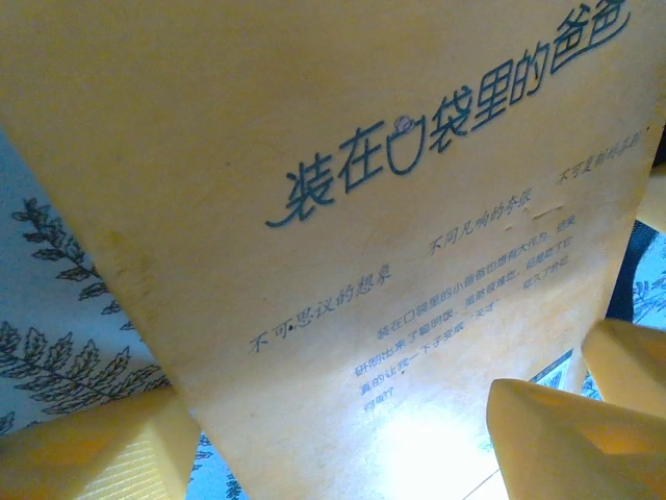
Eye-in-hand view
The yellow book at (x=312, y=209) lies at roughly 7 cm from the camera.
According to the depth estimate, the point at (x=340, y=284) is 8 cm from the camera.
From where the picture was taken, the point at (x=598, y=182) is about 11 cm away.
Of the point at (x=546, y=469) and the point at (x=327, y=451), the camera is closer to the point at (x=546, y=469).
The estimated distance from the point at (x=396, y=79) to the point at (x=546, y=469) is 7 cm.
